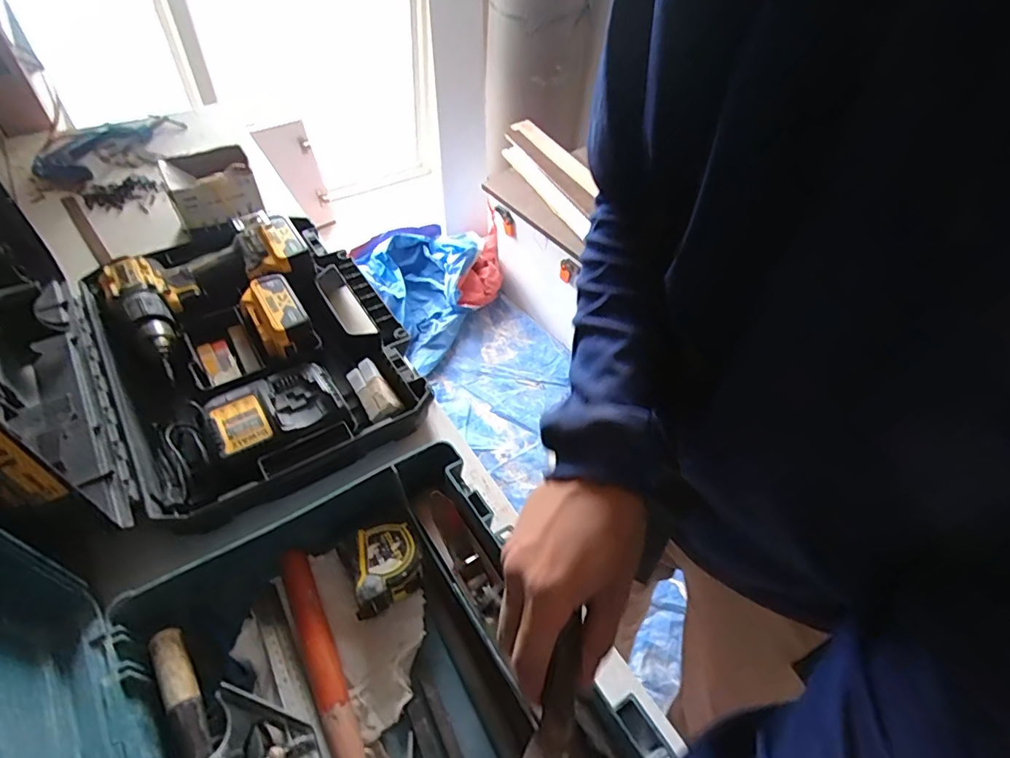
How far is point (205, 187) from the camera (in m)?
0.799
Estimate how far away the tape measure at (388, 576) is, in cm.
52.4
